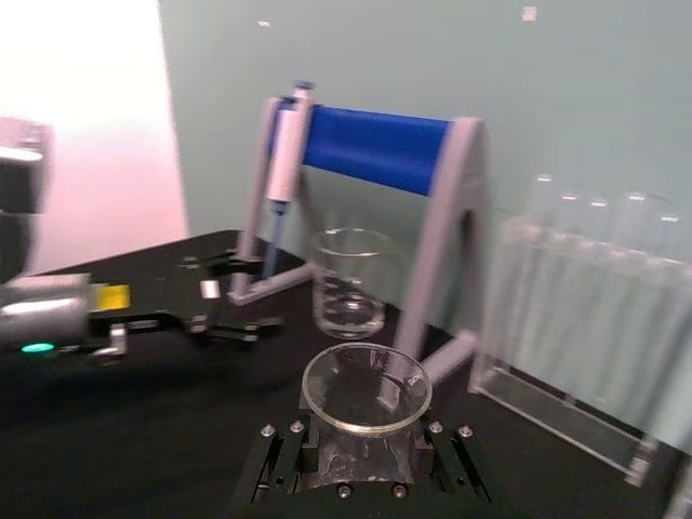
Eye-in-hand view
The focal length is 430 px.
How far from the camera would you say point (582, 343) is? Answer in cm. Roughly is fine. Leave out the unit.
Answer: 42
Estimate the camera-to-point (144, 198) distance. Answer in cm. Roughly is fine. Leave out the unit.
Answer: 102
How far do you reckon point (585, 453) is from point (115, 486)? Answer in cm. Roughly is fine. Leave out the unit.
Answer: 40
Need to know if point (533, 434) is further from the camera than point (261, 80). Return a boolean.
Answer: false
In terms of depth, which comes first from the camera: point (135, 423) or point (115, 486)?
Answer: point (115, 486)
